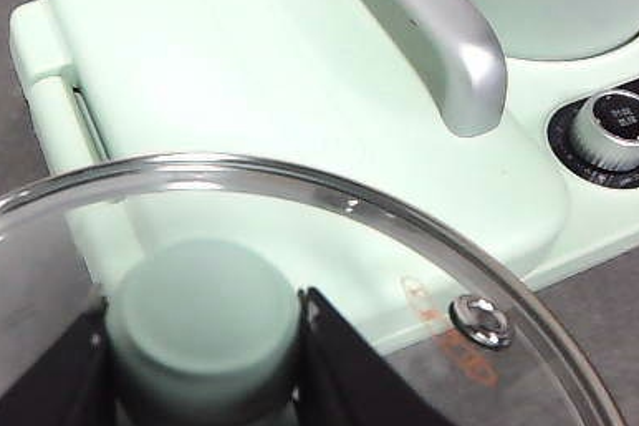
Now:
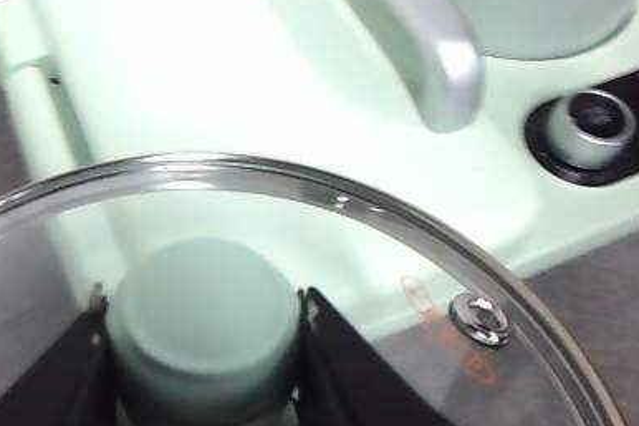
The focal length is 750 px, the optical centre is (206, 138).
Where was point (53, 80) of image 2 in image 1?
[75, 89]
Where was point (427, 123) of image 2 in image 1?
[451, 127]
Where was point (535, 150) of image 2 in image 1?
[560, 152]
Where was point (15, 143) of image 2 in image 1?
[38, 152]
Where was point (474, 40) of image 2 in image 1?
[496, 42]
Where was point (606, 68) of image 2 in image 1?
[632, 69]
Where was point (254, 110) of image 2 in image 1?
[275, 116]
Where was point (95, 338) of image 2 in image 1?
on the gripper
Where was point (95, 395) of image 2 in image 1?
on the gripper
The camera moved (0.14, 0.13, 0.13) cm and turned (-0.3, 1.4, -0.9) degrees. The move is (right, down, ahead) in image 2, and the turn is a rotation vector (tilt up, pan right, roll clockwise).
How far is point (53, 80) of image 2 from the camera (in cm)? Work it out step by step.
In image 1: (75, 89)
Lens distortion: small
Corrected for the turn = (75, 89) rotated by (0.3, -1.4, 0.9) degrees = (57, 83)
Parallax in x = 57 − 53 = 4 px, too small to triangulate
Depth ≈ 36.2 cm
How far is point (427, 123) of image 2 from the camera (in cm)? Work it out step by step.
In image 1: (451, 127)
Lens distortion: small
Corrected for the turn = (451, 127) rotated by (0.3, -1.4, 0.9) degrees = (431, 127)
Parallax in x = 431 − 427 = 4 px, too small to triangulate
Depth ≈ 31.9 cm
